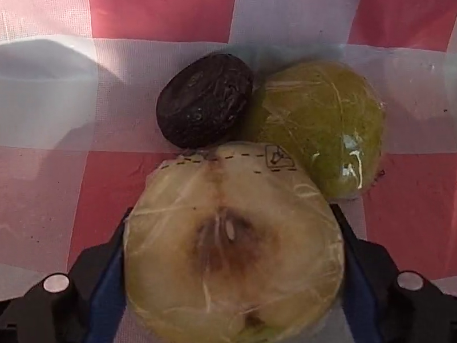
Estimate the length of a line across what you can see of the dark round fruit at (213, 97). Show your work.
Real size ≈ 4.1 cm
Endpoints: (160, 131), (253, 73)
Size in the image = sqrt((253 - 160)^2 + (131 - 73)^2) = 110 px
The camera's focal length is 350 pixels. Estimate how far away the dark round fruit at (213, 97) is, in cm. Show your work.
Distance = focal length * real size / size in the image = 350 * 4.1 / 110 = 13.0 cm
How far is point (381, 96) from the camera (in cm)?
15.4
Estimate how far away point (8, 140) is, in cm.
14.4
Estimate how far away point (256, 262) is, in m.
0.085
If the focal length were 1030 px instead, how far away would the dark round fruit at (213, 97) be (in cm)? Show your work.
Distance = focal length * real size / size in the image = 1030 * 4.1 / 110 = 38.4 cm
